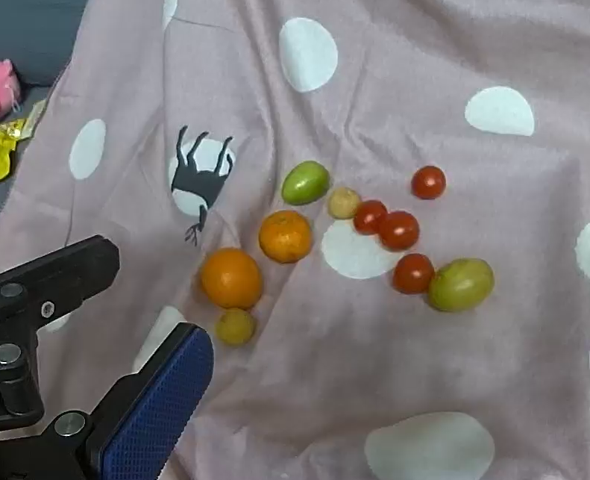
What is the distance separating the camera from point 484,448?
0.215 metres

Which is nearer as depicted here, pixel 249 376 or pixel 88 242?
pixel 88 242

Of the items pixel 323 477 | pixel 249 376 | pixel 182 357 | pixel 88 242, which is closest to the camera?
pixel 182 357

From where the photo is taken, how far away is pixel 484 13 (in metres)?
0.346

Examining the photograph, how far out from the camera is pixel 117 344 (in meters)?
0.336

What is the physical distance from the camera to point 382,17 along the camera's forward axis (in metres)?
0.400

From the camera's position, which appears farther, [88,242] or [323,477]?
[323,477]

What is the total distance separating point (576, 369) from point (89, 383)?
1.094ft

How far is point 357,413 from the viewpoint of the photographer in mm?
270

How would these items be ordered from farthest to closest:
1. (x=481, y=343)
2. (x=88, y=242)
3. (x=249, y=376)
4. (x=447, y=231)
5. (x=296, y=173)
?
(x=296, y=173) > (x=447, y=231) > (x=249, y=376) > (x=481, y=343) > (x=88, y=242)

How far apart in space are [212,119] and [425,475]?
340 mm

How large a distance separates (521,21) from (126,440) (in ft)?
1.369

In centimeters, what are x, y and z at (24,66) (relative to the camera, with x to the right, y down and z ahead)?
(-46.9, -26.3, 63.3)

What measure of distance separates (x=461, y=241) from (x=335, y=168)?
135 millimetres

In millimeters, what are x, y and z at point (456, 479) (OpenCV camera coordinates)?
(74, 125, 202)

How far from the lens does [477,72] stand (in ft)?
1.290

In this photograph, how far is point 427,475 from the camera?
8.21 inches

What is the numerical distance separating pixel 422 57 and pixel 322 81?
0.101m

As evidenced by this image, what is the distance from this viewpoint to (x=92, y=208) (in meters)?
0.447

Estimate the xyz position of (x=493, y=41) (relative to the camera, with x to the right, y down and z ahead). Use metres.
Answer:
(0.176, -0.181, 0.361)

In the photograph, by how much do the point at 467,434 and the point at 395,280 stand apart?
123mm

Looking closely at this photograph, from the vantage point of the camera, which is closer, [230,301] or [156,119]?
[230,301]

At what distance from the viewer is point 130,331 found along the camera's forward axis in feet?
1.128
